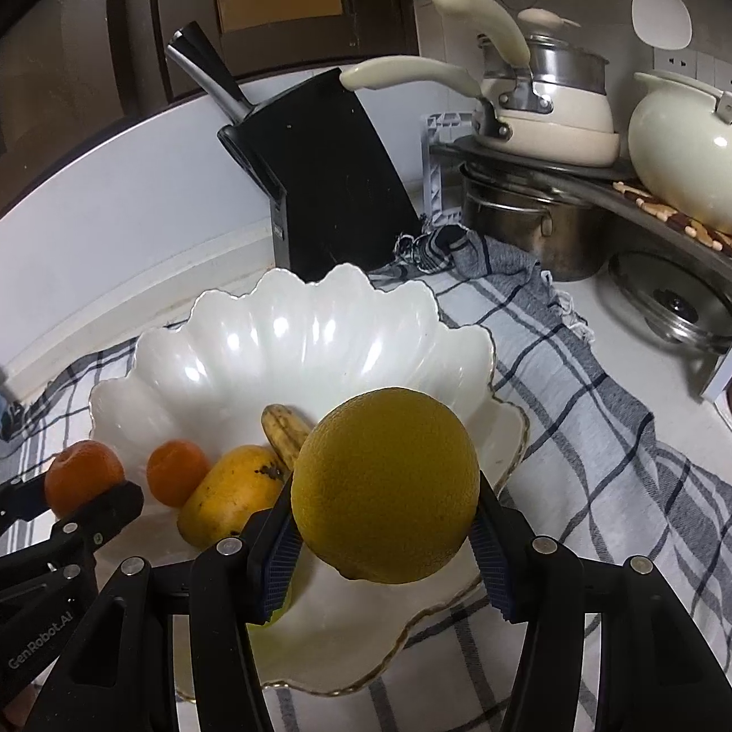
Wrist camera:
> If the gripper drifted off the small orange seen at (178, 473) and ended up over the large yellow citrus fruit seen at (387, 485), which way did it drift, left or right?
right
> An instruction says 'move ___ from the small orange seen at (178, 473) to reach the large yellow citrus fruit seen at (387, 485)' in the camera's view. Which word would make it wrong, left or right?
left
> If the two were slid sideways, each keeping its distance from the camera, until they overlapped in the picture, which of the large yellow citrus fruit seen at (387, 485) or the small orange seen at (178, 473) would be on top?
the large yellow citrus fruit
